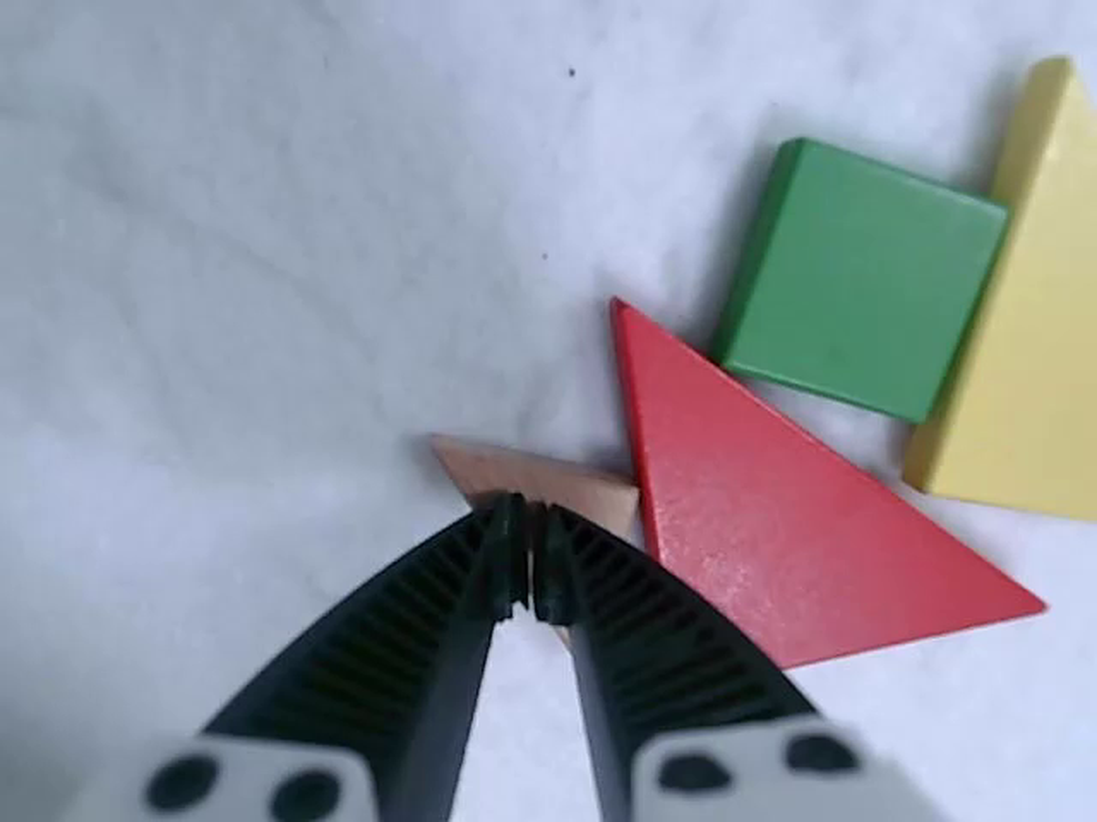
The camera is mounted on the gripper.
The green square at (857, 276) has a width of 0.035 metres.
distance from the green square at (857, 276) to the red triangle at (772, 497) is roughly 0.037 metres
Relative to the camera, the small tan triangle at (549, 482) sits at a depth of 0.123 metres.
